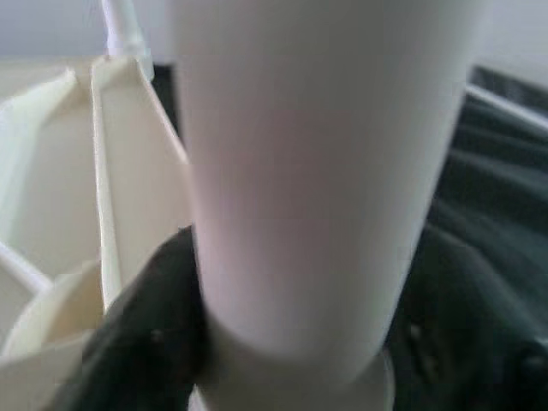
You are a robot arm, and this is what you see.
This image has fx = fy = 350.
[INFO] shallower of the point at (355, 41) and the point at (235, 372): The point at (355, 41).
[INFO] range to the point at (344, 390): 6.2 centimetres.
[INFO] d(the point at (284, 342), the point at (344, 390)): 1.6 centimetres.
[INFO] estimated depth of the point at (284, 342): 5.7 centimetres.
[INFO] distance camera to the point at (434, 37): 4.5 centimetres.
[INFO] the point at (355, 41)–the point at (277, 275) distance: 3.4 centimetres.
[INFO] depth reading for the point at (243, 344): 6.0 centimetres.
